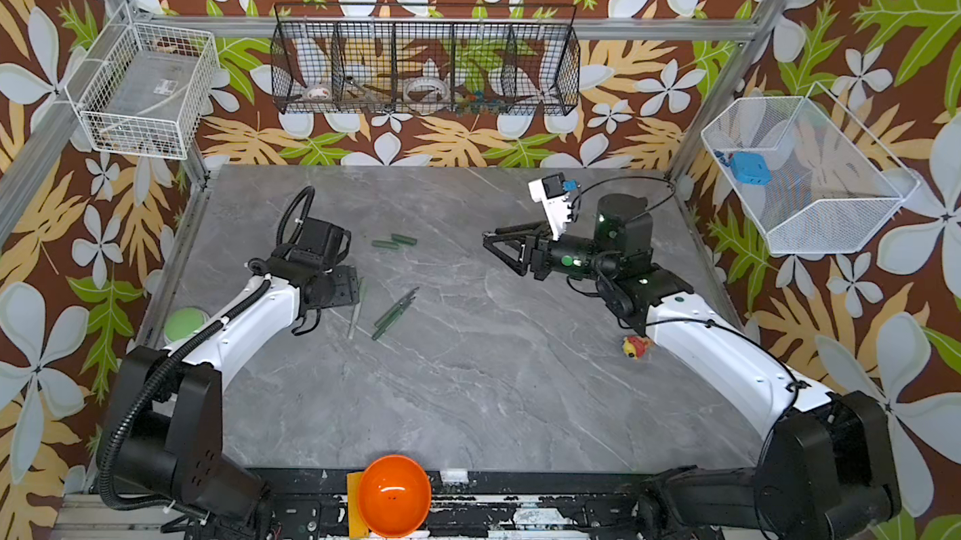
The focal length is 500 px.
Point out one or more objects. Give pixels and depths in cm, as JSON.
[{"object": "black wire basket", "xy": [432, 59], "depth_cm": 100.9}, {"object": "white mesh basket", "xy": [829, 187], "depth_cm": 79.6}, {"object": "blue object in basket", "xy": [749, 169], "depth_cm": 86.5}]
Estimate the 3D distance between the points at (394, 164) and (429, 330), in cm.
46.6
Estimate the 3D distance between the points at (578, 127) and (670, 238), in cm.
32.4
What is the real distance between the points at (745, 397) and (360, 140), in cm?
92.1
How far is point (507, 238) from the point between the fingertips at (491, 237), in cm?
5.5
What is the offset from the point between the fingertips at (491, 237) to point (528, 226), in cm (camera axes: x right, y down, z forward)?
5.7, -1.7, -0.3
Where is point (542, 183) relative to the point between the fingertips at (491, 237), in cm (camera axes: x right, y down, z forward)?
6.2, -7.9, -6.9
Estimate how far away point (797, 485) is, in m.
0.422
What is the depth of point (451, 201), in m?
1.180
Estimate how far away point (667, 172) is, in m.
1.259
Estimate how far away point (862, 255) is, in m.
0.730
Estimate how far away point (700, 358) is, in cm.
53.2
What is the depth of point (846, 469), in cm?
44.4
